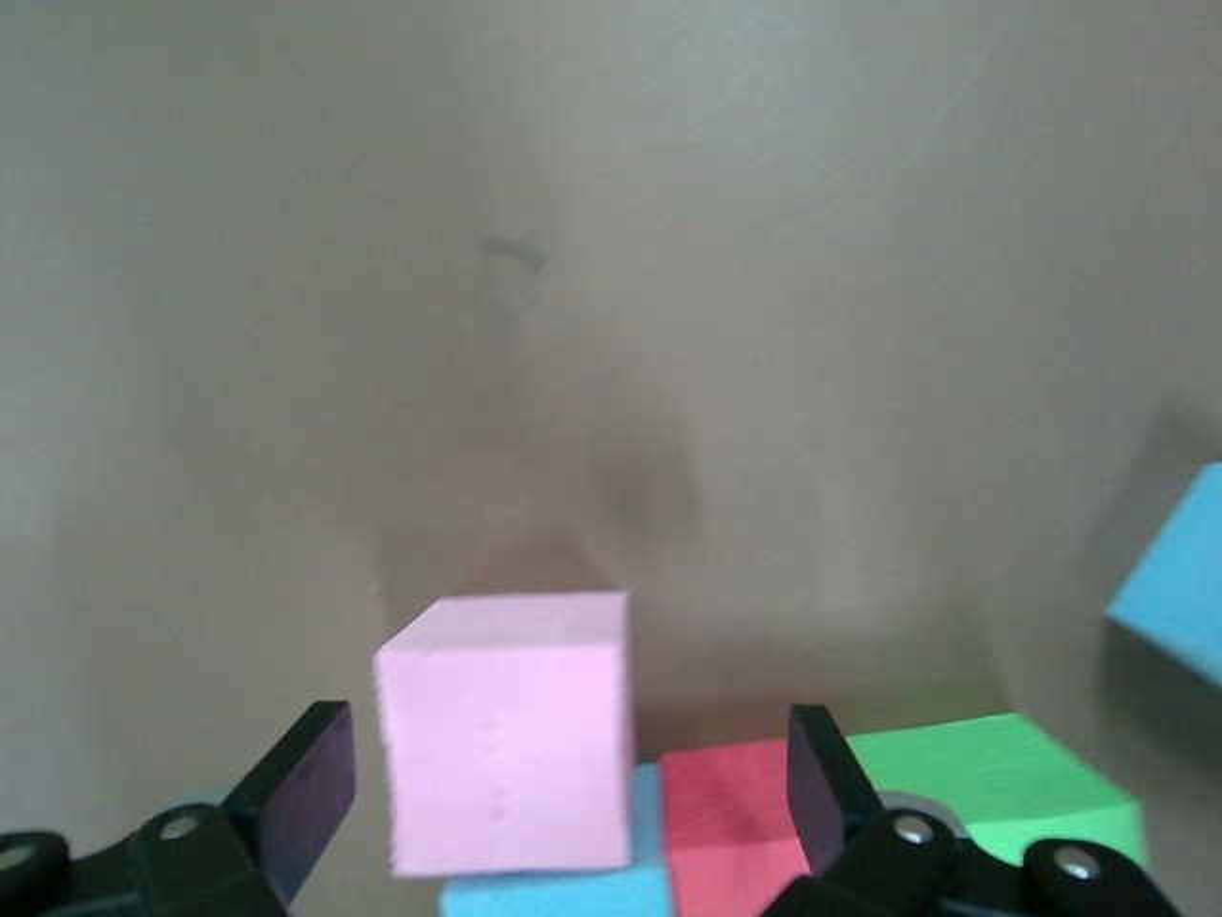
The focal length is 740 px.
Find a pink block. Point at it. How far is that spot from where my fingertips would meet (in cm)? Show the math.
Where the fingertips would meet: at (570, 746), depth ≈ 16.4 cm
Pink block: at (503, 688), depth ≈ 18.4 cm
Forward = object depth - fingertip depth = 18.4 - 16.4 = 2.0 cm
Right of the fingertips ≈ -1.8 cm
Down from the fingertips ≈ -0.7 cm
Straight-line distance = √(forward² + right² + down²) = √(2.0² + (-1.8)² + (-0.7)²) = 2.8 cm
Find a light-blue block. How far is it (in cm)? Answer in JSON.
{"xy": [634, 889], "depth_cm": 19.1}
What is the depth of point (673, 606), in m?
0.243
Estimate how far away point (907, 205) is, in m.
0.234
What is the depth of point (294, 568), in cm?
24.7
